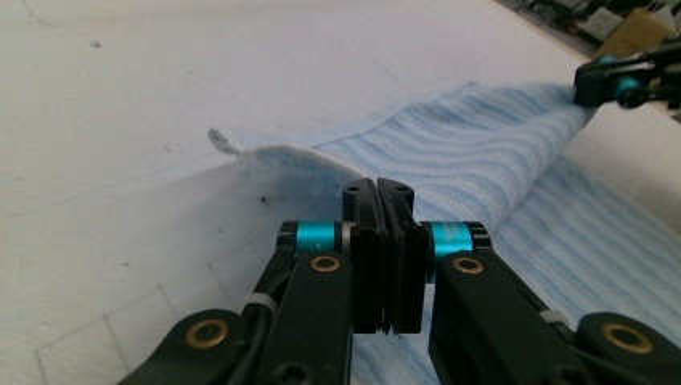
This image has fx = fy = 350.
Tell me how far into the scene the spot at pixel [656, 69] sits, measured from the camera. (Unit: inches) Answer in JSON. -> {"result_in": 8.7}
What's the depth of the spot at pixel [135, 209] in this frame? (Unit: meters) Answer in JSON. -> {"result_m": 0.155}
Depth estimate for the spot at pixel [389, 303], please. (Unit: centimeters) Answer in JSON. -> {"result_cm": 8.6}
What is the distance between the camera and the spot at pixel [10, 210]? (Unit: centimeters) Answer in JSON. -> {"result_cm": 14.0}
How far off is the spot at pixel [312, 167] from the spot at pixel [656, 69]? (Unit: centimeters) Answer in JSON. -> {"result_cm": 23.0}
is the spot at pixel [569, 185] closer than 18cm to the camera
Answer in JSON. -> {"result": false}
